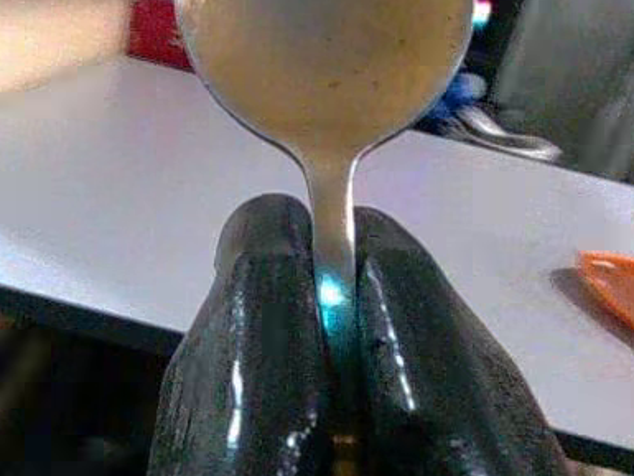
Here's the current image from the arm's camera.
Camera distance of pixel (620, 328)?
Approximately 0.477 metres
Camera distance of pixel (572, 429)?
Approximately 0.339 metres
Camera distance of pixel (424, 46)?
Approximately 0.104 metres
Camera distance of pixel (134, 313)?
Approximately 0.313 metres
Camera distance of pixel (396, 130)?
Approximately 0.103 metres
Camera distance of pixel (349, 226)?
Approximately 0.092 metres
